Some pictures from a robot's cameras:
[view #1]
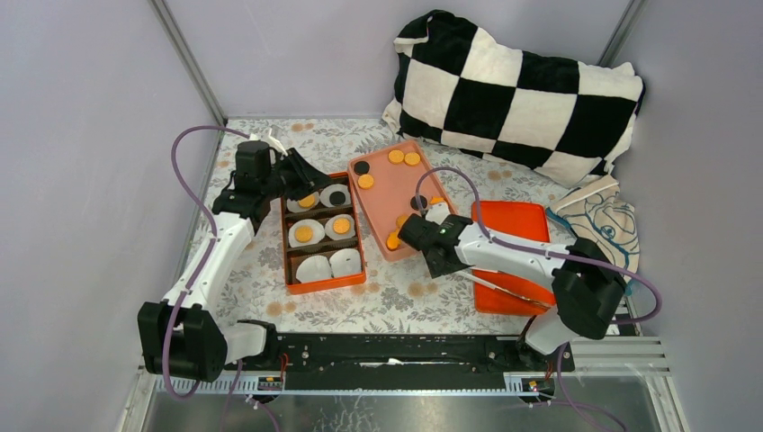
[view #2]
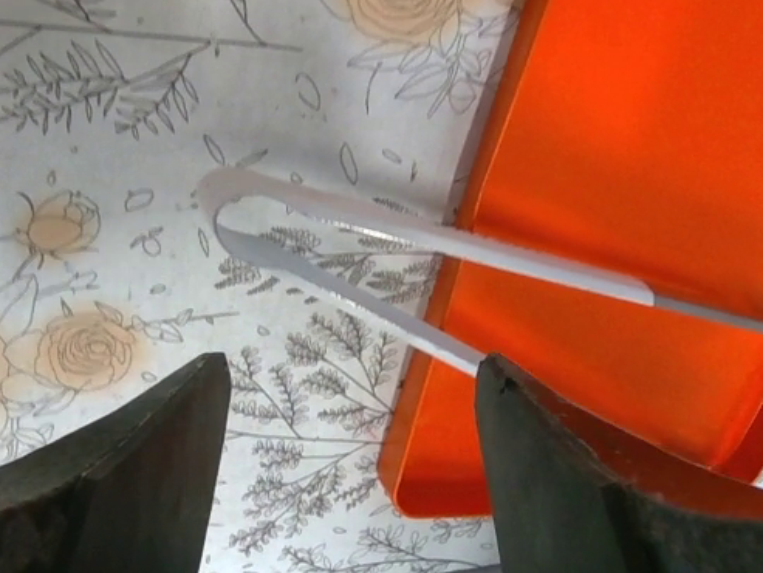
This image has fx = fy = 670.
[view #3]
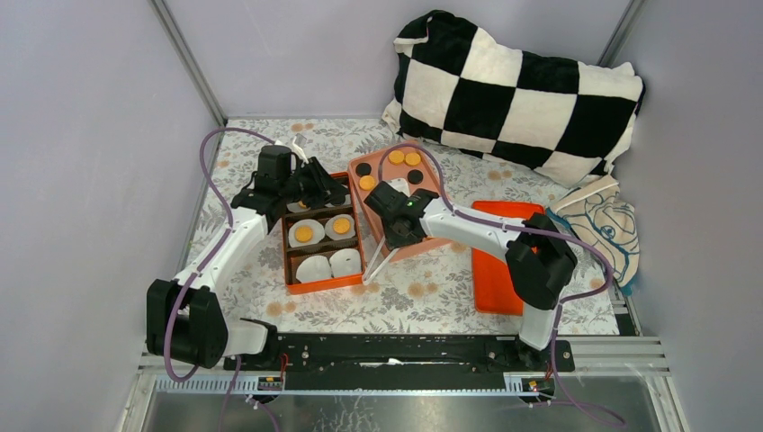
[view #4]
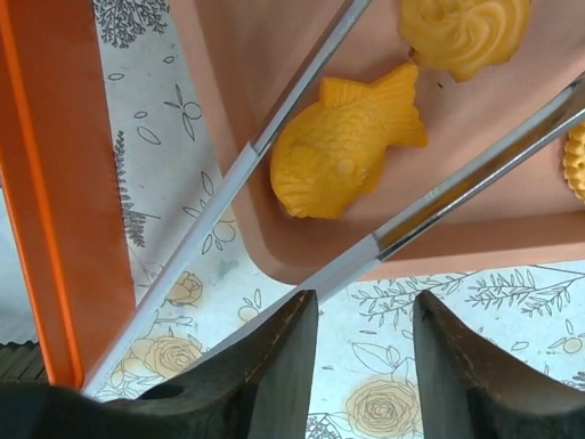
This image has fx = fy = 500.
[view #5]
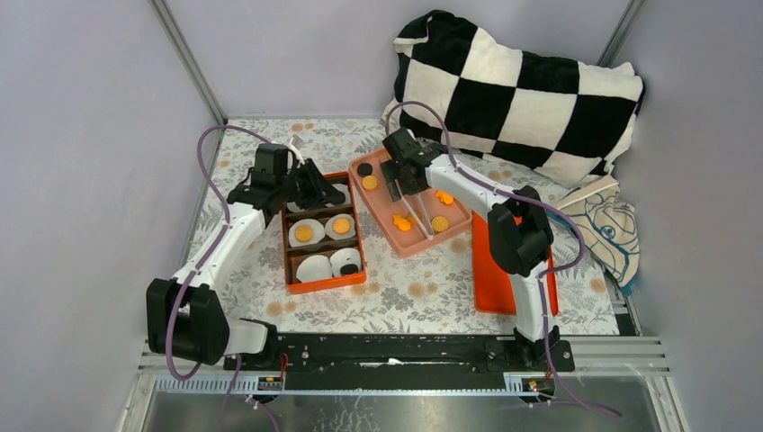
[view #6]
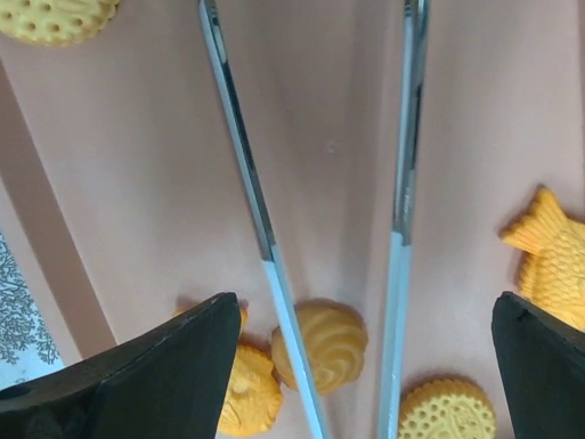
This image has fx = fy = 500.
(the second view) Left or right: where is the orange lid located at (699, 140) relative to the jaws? right
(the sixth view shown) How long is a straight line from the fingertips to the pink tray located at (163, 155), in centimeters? 9.6
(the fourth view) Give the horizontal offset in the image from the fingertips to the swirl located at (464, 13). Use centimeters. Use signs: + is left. -3.0
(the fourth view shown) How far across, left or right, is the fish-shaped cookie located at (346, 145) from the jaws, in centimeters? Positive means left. 0.6
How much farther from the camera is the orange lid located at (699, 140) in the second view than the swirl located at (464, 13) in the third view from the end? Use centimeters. 9.1
